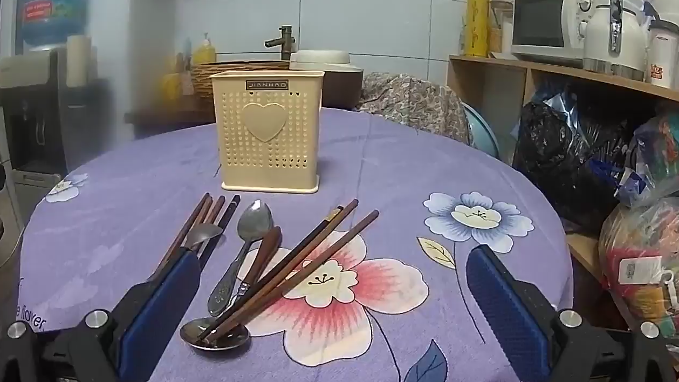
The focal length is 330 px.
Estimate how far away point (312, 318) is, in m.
0.225
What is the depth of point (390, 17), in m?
1.375
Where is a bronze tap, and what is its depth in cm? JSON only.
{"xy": [287, 43], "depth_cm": 131.7}
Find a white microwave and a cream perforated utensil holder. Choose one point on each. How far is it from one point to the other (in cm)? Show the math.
White microwave: pixel (551, 16), depth: about 78.9 cm
Cream perforated utensil holder: pixel (266, 114), depth: about 39.9 cm
Gap in the image plane: about 83.7 cm
Depth gap = 78.9 - 39.9 = 39.0 cm
Distance = sqrt(gap in the image plane^2 + depth gap^2) = sqrt(83.7^2 + 39.0^2) = 92.3 cm
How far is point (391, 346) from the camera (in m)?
0.198
